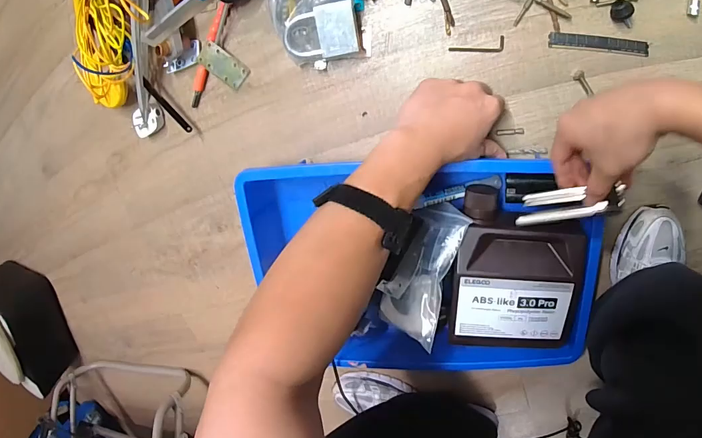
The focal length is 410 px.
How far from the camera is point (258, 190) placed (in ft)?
1.747

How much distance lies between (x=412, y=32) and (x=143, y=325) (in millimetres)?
768

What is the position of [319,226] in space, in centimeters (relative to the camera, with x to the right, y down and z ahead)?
(-2.4, 0.5, 31.6)

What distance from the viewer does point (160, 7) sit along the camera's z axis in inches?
18.19

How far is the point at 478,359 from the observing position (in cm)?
53.0

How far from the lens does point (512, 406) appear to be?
2.086ft

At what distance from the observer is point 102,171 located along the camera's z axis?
2.212 feet

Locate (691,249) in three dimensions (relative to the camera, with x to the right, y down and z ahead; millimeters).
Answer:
(492, 45, 447)

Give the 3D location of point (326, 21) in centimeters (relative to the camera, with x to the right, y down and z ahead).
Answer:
(-4.0, -22.9, 44.4)

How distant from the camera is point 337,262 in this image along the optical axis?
0.297 metres

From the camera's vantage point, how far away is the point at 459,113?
0.372 m

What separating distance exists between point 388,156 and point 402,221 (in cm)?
5.8

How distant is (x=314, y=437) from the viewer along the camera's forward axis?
259 mm

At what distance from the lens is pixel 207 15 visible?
19.91 inches
